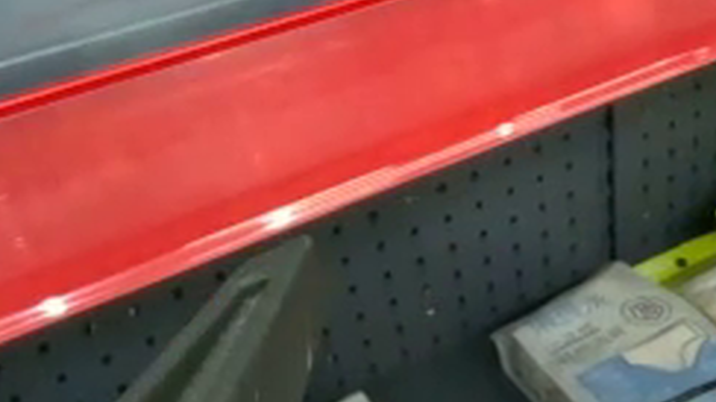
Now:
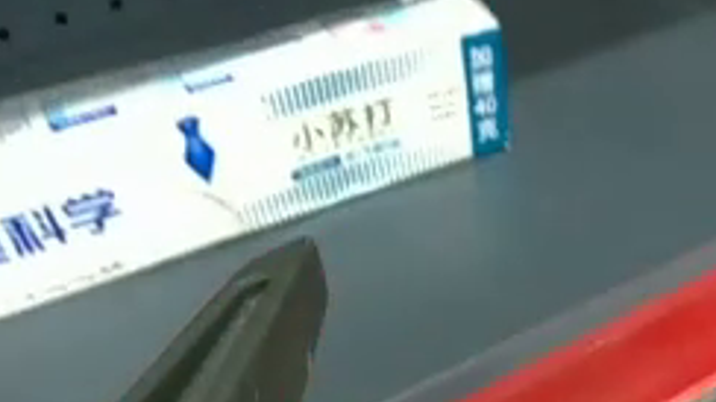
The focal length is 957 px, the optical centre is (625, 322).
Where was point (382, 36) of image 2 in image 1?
out of view
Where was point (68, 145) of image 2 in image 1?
out of view
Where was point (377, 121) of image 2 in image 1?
out of view
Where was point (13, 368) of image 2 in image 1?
out of view
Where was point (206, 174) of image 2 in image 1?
out of view
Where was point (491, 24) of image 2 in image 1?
out of view
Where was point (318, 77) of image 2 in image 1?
out of view
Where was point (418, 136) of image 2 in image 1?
out of view
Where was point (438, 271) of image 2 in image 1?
out of view
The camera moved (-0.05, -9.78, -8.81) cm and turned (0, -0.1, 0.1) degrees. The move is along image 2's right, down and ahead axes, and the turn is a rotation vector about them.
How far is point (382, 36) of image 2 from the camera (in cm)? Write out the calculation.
In image 1: out of view, so can't triangulate
Depth by eye ≈ 33.5 cm
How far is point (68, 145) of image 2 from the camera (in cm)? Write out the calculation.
In image 1: out of view, so can't triangulate
Depth by eye ≈ 30.0 cm
